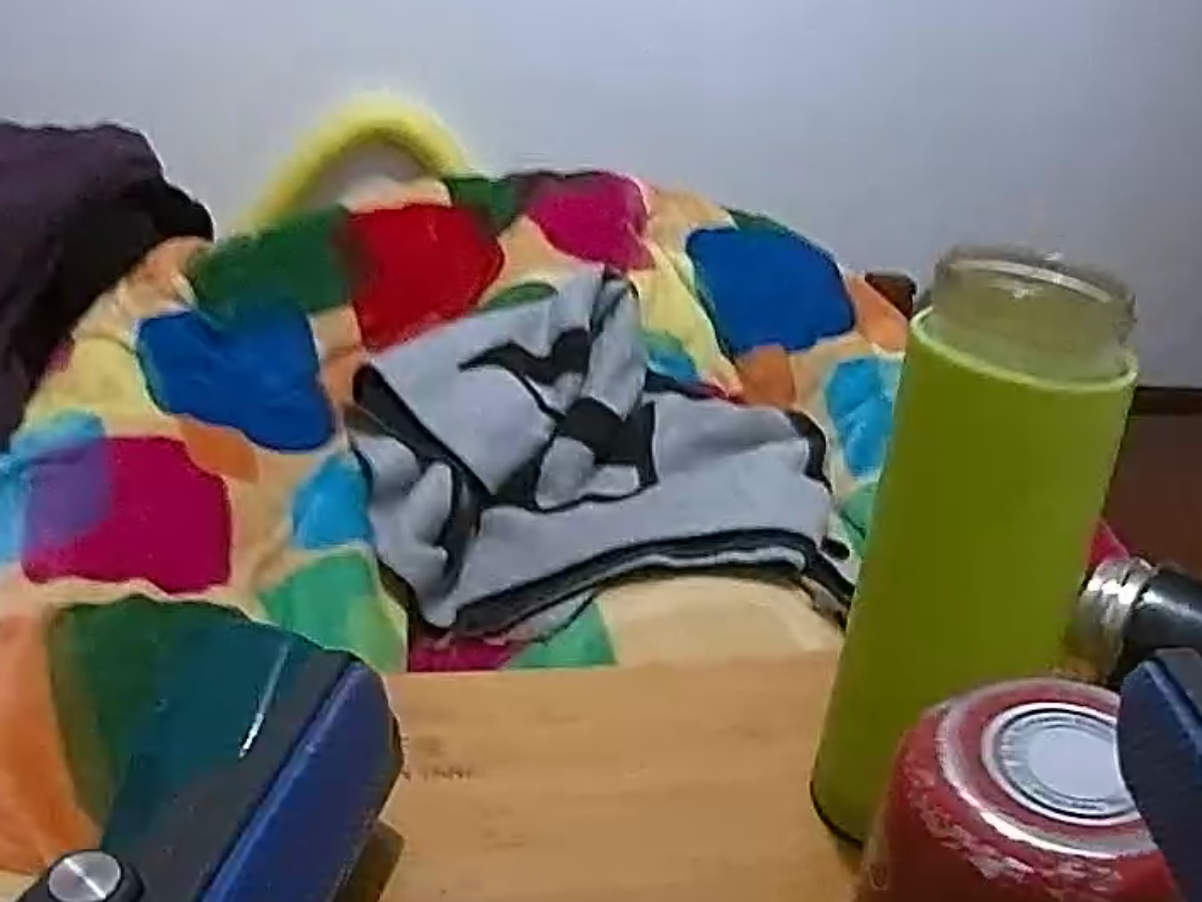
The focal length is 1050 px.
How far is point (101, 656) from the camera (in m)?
0.448
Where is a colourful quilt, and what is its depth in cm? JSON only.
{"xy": [174, 492], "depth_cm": 60.0}
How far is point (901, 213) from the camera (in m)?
2.147
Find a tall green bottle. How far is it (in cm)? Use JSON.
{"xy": [1015, 385], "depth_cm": 24.8}
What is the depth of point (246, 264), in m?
0.782
